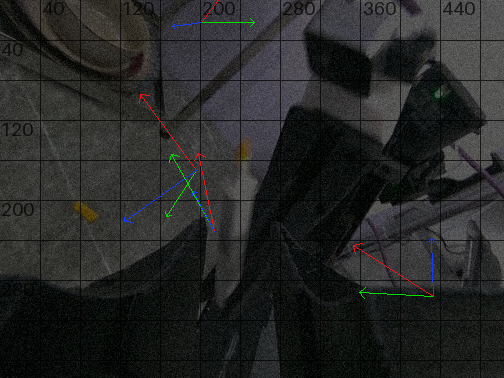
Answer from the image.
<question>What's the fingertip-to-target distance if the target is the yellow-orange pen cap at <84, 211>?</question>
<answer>Around 0.315 m.</answer>
